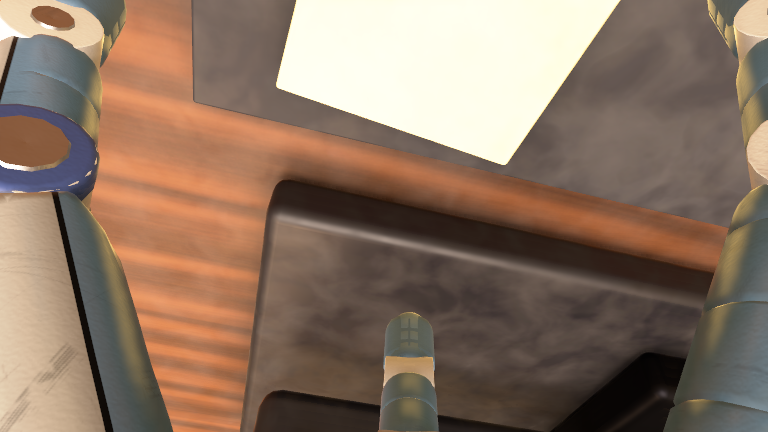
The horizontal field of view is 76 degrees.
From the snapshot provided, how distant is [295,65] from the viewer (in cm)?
23.7

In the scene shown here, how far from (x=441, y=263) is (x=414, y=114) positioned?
0.117m

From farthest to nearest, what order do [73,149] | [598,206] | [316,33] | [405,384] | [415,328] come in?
1. [598,206]
2. [316,33]
3. [415,328]
4. [405,384]
5. [73,149]

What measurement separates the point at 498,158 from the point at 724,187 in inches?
5.97

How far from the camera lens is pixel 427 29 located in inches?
8.74

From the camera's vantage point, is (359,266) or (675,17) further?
(359,266)

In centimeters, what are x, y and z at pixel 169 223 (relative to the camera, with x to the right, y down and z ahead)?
(-16.2, 0.6, 37.3)

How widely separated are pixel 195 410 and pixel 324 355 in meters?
0.275

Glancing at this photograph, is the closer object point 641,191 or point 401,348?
point 401,348

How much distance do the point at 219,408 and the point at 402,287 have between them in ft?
1.191

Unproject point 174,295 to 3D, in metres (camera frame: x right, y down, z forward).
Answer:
(-0.185, 0.070, 0.436)

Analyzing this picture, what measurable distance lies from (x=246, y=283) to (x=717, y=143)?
0.351 m

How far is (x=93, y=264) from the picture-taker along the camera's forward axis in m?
0.062

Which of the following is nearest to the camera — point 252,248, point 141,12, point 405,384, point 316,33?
point 405,384

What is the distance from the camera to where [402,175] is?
1.088 feet

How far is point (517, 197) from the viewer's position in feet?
1.117

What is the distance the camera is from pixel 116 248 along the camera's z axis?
0.396 meters

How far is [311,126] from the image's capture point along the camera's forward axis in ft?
0.940

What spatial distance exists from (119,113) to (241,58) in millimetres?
104

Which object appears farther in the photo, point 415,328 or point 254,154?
point 254,154

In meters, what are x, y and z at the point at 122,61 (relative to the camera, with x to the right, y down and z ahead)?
(-0.150, -0.088, 0.283)

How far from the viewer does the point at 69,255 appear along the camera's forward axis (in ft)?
0.198

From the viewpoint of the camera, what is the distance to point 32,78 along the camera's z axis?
77 millimetres
